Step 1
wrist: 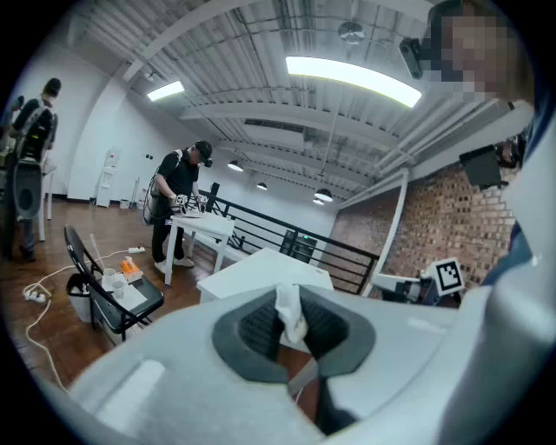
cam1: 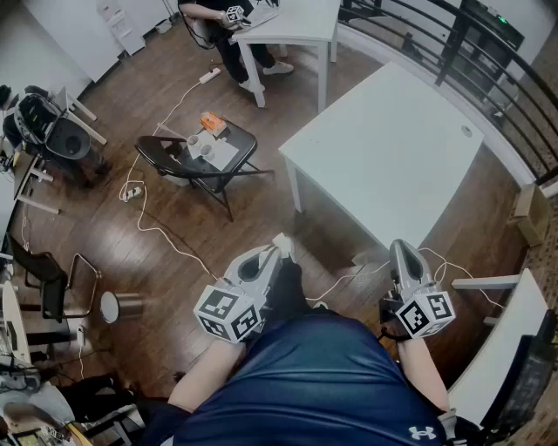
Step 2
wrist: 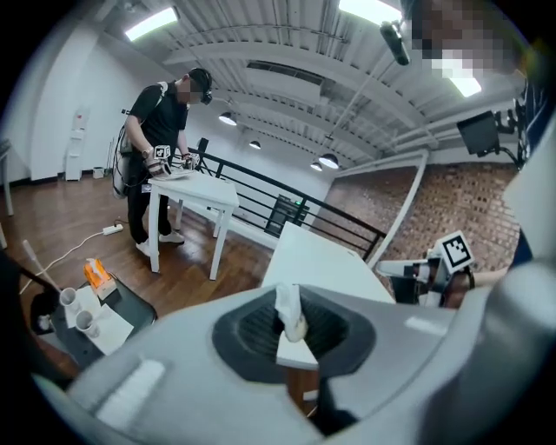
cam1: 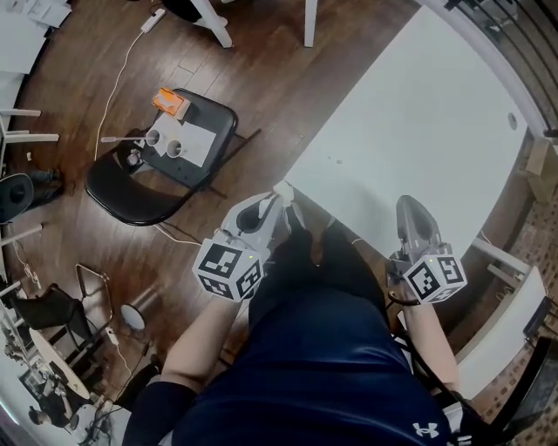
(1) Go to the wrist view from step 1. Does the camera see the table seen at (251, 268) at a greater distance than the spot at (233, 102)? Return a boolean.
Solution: False
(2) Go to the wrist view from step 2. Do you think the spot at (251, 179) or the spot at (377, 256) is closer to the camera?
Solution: The spot at (377, 256).
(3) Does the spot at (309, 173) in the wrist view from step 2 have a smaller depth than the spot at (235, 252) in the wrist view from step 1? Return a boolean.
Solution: False
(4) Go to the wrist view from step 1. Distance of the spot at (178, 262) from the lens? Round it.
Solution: 5 feet.
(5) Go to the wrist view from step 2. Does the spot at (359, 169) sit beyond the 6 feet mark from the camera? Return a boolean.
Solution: True
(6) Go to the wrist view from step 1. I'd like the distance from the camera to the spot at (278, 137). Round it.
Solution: 9 feet.
